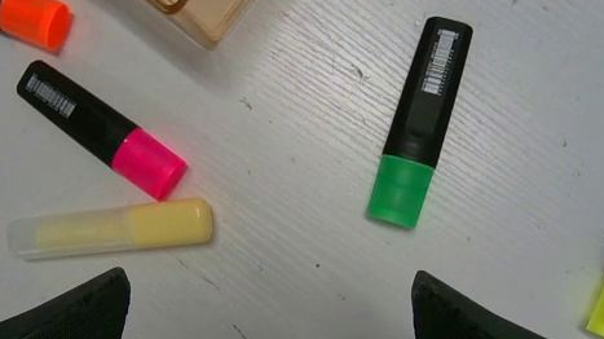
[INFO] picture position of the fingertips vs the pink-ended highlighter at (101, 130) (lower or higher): lower
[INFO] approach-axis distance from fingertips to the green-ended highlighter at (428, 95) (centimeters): 12.5
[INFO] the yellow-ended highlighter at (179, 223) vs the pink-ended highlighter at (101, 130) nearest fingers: yellow-ended highlighter
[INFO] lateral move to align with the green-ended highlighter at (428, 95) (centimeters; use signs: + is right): 7.3
